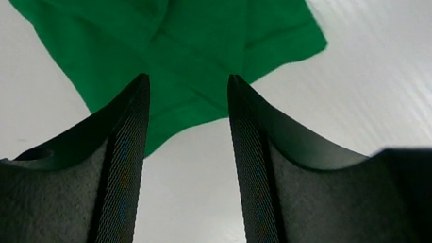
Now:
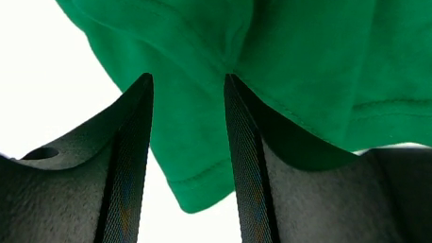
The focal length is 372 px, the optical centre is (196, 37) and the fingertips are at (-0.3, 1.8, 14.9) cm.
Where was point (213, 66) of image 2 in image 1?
[146, 27]
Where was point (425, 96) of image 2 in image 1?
[287, 25]
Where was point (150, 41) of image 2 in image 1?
[90, 17]
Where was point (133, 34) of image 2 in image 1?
[76, 10]
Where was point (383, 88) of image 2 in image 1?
[262, 27]
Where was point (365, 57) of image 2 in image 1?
[247, 3]
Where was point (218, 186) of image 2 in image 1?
[154, 136]
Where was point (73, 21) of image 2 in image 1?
[20, 8]
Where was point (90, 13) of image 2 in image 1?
out of view
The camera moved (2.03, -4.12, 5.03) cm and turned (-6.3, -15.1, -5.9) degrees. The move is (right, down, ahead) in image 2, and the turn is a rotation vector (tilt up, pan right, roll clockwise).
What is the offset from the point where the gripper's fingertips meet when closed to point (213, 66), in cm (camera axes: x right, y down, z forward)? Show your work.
Match in image 1: (146, 27)
Lens distortion: small
Corrected for the turn = (146, 27) rotated by (6.3, 15.1, 5.9) degrees = (248, -14)
Parallax in y = -14 − 66 = -80 px
Pixels from centre = -14 − 37 = -51 px
Depth = (focal length × move down − pixels from centre × move ahead) ÷ parallax = (372 × (-4.12) − (-51) × 5.03) ÷ (-80) = (-1532.64 − (-256.53)) ÷ (-80) = -1276.11 ÷ (-80) = 16.0 cm
Right of the camera = (x − centre x) × depth ÷ focal length = (213 − 196) × 16.0 ÷ 372 = 0.7 cm
Down from the camera = (y − centre y) × depth ÷ focal length = (66 − 37) × 16.0 ÷ 372 = 1.2 cm
From the fingertips = (right, down, depth) − fingertips = (0.7, 1.2, 16.0) − (-0.3, 1.8, 14.9) = (1.0, -0.6, 1.1) cm
Between the fingers? maybe
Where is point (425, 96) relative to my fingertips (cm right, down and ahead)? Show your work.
Match in image 1: (287, 25)
Lens distortion: small
Corrected for the turn = (287, 25) rotated by (6.3, 15.1, 5.9) degrees = (405, -4)
Parallax in y = -4 − 96 = -100 px
Pixels from centre = -4 − 37 = -41 px
Depth = (focal length × move down − pixels from centre × move ahead) ÷ parallax = (372 × (-4.12) − (-41) × 5.03) ÷ (-100) = (-1532.64 − (-206.23)) ÷ (-100) = -1326.41 ÷ (-100) = 13.3 cm
Right of the camera ≈ 8.4 cm
Down from the camera ≈ 2.1 cm
From the fingertips = (right, down, depth) − fingertips = (8.4, 2.1, 13.3) − (-0.3, 1.8, 14.9) = (8.7, 0.3, -1.6) cm
Between the fingers? no
